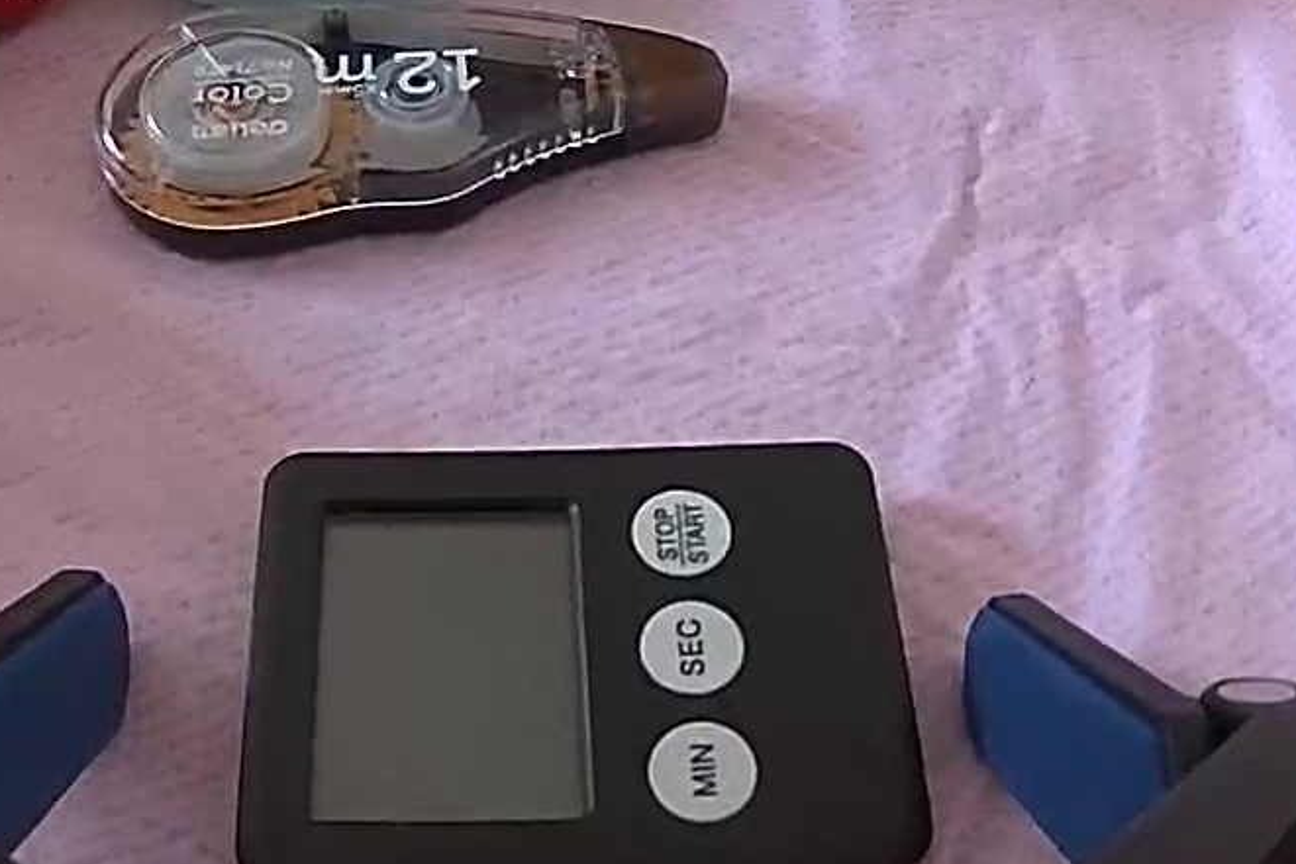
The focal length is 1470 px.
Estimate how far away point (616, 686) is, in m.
0.145
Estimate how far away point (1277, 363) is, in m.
0.181
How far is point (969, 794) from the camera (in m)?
0.144
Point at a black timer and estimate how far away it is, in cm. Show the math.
Pixel: (528, 676)
Edge pixels: (247, 680), (904, 665)
Span in pixels = sqrt((904 - 247)^2 + (680 - 665)^2) = 657 px
Physical span ≈ 6.8 cm
Depth = focal length * physical span / span in pixels = 1470 * 6.8 / 657 = 15.2 cm
